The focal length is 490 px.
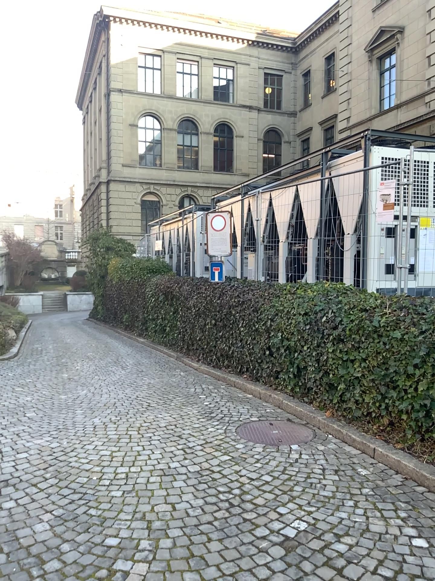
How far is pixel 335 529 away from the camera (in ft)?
9.40

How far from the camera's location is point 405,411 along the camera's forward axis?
12.9ft

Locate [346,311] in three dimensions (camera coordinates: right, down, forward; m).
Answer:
(1.28, 0.26, 4.78)

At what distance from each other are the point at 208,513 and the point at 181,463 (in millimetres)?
779

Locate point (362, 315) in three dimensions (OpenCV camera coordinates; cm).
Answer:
(137, 29, 455)

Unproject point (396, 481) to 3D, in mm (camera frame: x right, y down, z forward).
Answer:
(1269, 1387, 3426)

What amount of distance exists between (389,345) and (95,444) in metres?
2.67

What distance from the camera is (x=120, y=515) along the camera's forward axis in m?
3.04

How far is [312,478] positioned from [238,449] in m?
0.77

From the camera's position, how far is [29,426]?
4.53 m

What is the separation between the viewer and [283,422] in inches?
188

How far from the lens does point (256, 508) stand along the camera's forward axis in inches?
123

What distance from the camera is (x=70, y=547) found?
8.85ft

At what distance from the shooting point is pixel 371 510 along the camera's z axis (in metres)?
3.05

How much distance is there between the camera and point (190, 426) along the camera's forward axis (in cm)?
463

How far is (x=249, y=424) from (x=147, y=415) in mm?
1047
